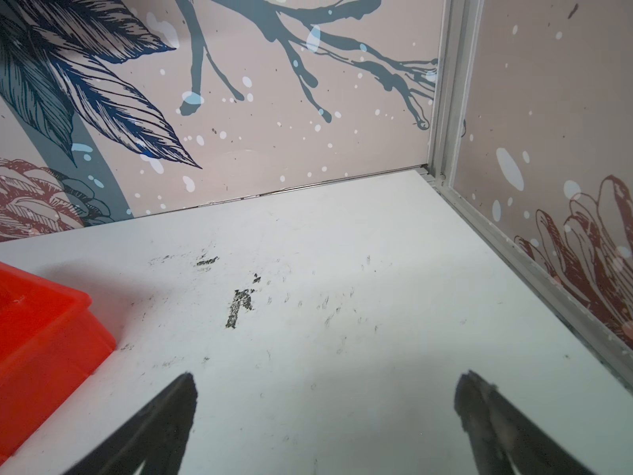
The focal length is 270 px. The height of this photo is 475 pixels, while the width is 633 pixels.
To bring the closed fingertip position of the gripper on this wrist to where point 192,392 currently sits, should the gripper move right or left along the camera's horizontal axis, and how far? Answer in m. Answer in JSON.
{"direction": "left", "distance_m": 0.046}

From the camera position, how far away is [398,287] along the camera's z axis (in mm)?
269

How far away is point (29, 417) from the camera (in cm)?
20.8

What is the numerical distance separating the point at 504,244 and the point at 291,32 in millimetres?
410

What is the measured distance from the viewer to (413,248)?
309 mm

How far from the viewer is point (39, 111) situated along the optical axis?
40.5cm

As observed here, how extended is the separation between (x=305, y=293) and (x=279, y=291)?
0.029 metres

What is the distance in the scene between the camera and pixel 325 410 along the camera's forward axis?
19.4 cm

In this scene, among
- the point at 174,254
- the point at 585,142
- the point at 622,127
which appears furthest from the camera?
the point at 174,254

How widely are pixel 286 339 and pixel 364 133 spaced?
14.02 inches

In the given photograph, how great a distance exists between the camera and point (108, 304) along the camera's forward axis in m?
0.307

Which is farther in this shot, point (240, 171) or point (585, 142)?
point (240, 171)

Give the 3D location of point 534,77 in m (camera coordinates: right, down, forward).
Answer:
(0.241, -0.165, 0.280)

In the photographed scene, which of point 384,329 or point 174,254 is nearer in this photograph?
point 384,329

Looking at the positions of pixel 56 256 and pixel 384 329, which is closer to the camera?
pixel 384 329

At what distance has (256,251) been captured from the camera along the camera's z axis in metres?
0.343

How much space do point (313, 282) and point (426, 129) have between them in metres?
0.350

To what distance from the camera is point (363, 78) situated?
1.371 feet

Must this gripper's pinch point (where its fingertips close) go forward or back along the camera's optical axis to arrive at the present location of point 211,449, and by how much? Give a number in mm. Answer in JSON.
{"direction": "forward", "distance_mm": 92}

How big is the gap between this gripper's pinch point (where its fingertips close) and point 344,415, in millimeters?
118

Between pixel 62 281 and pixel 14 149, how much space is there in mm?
241

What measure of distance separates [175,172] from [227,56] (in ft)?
0.647

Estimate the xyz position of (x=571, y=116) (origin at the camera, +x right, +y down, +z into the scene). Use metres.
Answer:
(0.250, -0.111, 0.247)

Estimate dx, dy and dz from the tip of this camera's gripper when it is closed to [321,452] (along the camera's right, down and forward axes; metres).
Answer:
(0.000, 0.082, 0.081)

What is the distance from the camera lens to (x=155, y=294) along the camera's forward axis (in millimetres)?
309

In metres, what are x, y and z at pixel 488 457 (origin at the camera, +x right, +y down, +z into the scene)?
(0.052, 0.062, 0.078)

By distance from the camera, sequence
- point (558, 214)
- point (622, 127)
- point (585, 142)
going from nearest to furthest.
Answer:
1. point (622, 127)
2. point (585, 142)
3. point (558, 214)
